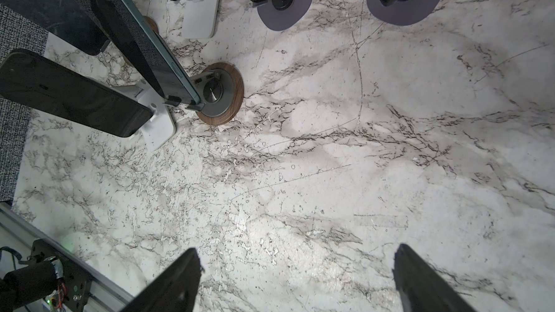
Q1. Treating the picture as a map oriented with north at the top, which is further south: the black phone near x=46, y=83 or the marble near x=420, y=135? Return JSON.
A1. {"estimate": "the marble"}

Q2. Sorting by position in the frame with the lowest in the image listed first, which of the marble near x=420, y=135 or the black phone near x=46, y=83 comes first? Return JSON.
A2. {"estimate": "the marble"}

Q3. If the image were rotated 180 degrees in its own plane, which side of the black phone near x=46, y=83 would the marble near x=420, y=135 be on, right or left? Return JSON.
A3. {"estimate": "left"}

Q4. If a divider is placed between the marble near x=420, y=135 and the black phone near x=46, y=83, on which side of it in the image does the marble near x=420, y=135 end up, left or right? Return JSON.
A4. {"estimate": "right"}

